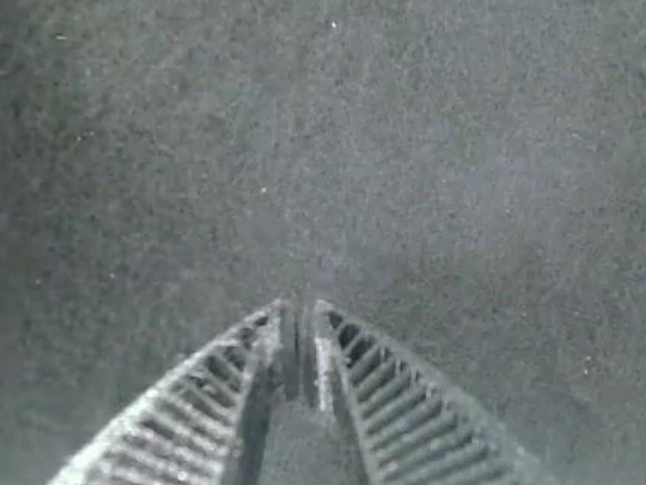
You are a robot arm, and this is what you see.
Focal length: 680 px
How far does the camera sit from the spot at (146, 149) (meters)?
0.155
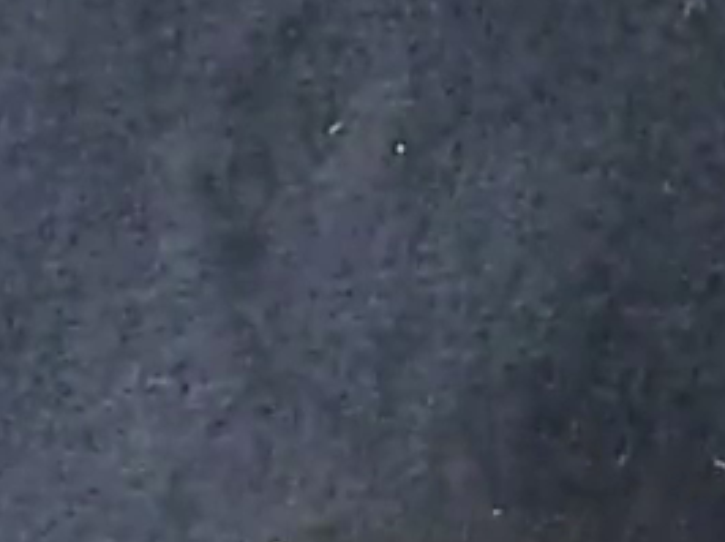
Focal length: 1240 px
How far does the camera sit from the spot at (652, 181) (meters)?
0.151
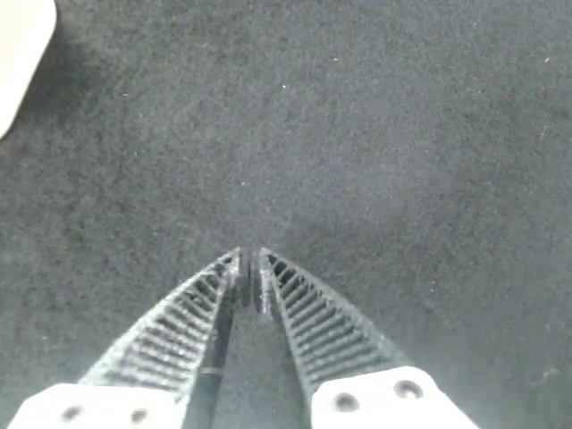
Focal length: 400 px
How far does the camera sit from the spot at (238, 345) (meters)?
0.155
